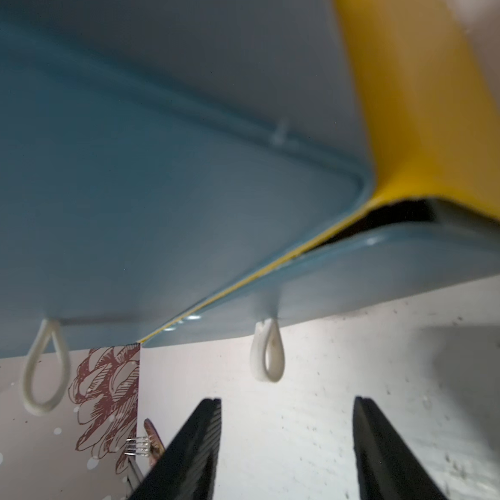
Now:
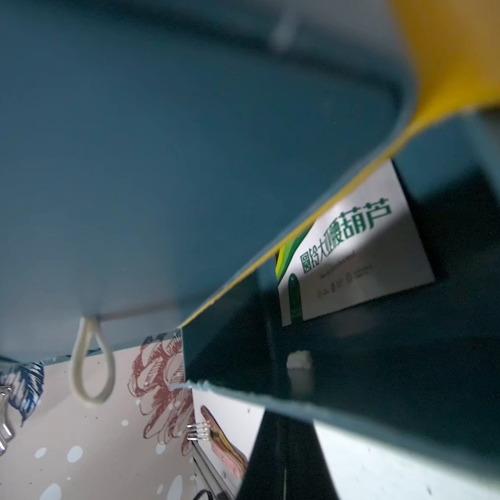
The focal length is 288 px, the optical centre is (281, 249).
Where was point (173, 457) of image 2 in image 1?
[104, 475]
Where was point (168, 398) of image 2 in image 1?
[110, 409]
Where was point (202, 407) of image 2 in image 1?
[146, 421]
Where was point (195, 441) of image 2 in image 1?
[132, 456]
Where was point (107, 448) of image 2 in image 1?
[32, 457]
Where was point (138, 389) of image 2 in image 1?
[79, 396]
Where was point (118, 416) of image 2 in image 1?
[51, 423]
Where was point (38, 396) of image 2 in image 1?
out of view
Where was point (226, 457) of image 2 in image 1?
hidden
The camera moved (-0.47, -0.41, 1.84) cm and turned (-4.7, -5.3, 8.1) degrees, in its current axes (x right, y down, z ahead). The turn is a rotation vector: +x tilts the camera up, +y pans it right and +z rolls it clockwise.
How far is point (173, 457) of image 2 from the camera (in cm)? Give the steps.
In image 1: (104, 475)
Lens distortion: small, but non-square pixels can throw off triangulation
Depth: about 58.8 cm
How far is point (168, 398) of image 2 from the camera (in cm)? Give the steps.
In image 1: (110, 409)
Lens distortion: small, but non-square pixels can throw off triangulation
Depth: about 60.4 cm
